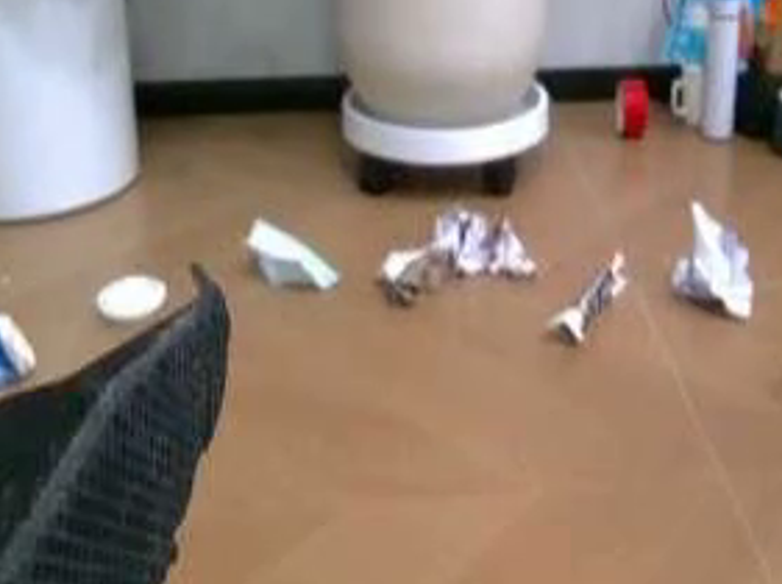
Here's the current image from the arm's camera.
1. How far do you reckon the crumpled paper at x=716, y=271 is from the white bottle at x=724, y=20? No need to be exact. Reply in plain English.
27 inches
